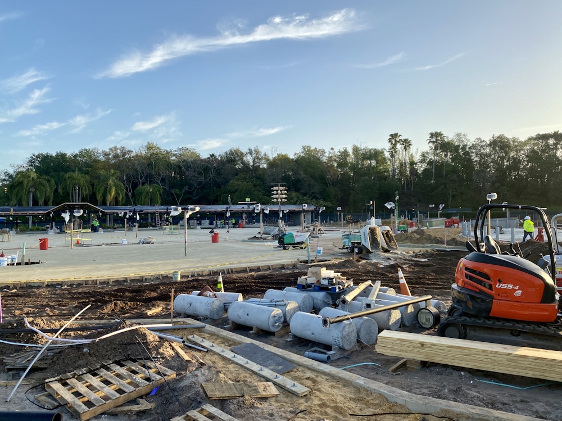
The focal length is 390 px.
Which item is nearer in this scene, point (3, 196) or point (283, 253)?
point (283, 253)

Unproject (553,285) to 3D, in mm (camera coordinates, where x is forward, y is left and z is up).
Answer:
(5570, -3898, -1070)

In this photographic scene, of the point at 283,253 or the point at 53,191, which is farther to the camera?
the point at 53,191

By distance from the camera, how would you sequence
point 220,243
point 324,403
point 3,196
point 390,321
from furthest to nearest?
point 3,196, point 220,243, point 390,321, point 324,403

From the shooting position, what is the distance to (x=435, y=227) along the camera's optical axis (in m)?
47.7

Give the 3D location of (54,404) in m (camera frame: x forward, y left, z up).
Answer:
(4.79, 2.78, -2.38)

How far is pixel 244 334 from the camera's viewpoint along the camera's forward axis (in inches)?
322

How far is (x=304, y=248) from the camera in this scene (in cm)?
2605

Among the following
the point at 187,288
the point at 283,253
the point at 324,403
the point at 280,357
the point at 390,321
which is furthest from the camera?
the point at 283,253

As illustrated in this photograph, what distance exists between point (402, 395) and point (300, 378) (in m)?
1.45

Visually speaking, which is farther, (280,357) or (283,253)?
(283,253)

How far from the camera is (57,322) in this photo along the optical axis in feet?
25.4

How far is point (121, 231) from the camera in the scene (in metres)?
52.2

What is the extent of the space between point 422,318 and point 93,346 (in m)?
6.08

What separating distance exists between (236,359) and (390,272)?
1154cm

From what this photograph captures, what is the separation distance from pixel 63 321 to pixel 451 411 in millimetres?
7400

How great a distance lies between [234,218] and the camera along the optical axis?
69000mm

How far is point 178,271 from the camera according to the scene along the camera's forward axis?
52.2 feet

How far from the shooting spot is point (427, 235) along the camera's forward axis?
30562 millimetres

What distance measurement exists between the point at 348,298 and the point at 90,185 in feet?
252

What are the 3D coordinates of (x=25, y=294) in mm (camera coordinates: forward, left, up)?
(12570, 8270, -2705)

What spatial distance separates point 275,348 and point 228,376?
125cm

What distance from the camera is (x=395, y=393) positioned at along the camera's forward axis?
482 cm
